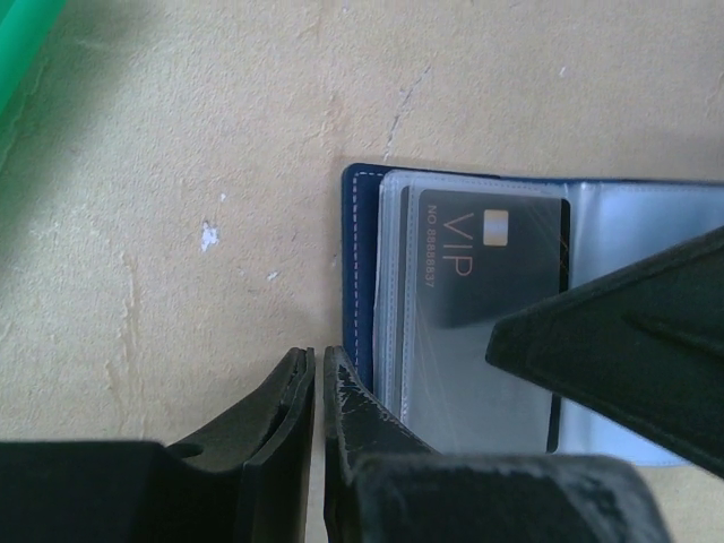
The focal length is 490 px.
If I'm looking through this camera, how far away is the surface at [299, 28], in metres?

0.151 m

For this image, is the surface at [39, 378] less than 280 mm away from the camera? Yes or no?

yes

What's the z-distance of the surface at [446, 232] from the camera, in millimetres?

151 mm

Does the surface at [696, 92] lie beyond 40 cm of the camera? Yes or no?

no

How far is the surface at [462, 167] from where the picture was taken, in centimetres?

16.9 cm

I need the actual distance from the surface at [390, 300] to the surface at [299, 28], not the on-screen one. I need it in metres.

0.089 m

